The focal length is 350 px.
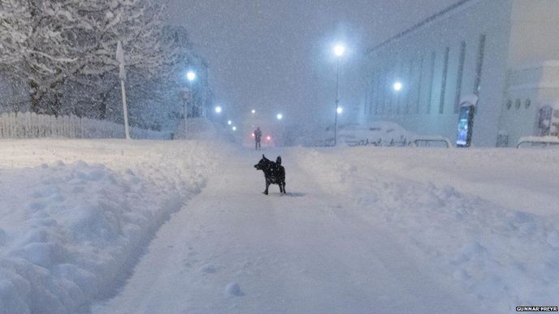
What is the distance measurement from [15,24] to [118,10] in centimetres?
526

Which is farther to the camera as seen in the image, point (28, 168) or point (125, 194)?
point (28, 168)

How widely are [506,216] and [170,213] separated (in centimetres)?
612

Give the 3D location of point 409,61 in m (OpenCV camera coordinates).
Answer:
(20.84, -15.32, 55.38)

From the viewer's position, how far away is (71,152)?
12.1m

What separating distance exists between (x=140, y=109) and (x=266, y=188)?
27.4 meters

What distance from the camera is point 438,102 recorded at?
150ft

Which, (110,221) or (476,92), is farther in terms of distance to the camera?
(476,92)

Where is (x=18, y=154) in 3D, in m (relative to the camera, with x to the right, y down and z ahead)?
(-8.04, -0.08, 10.67)

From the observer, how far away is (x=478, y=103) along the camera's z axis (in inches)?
1353

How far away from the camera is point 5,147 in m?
12.2

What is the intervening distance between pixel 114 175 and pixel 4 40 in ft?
55.2

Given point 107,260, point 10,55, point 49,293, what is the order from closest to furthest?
1. point 49,293
2. point 107,260
3. point 10,55

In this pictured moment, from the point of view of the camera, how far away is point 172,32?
4219cm

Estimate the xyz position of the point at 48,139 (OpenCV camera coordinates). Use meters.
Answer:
(-10.08, -0.74, 15.12)

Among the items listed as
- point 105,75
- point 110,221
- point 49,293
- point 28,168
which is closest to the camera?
point 49,293

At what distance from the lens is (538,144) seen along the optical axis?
2481cm

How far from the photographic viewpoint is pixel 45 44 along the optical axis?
1961 cm

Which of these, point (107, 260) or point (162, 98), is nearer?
point (107, 260)

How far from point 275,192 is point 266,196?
61cm

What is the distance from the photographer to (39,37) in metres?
18.9

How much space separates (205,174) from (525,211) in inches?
342

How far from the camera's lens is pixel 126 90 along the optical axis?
94.0 ft
